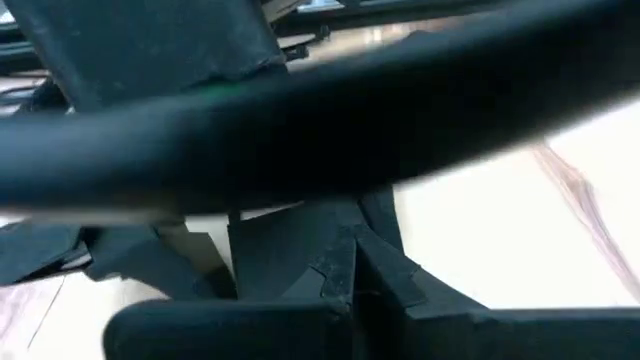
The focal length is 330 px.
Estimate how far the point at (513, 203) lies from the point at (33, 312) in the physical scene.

The distance is about 244 millimeters.

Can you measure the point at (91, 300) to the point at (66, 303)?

Approximately 13 millimeters.

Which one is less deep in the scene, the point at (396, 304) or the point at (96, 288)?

Pretty sure it's the point at (396, 304).

